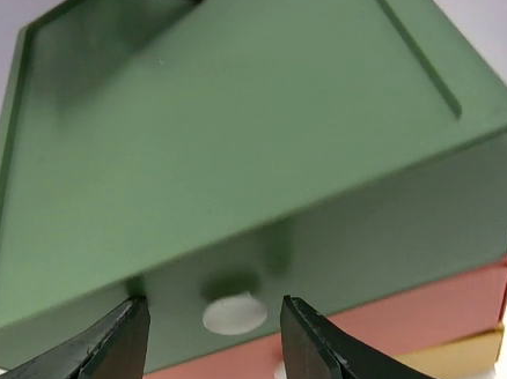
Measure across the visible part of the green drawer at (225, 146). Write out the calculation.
Physical size ≈ 14.3 cm
Endpoints: (196, 6), (266, 335)
Size in the image = √((266 − 196)² + (335 − 6)²) = 336 px
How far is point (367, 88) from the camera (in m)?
0.133
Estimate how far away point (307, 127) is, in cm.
13.6
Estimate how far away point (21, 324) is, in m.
0.152
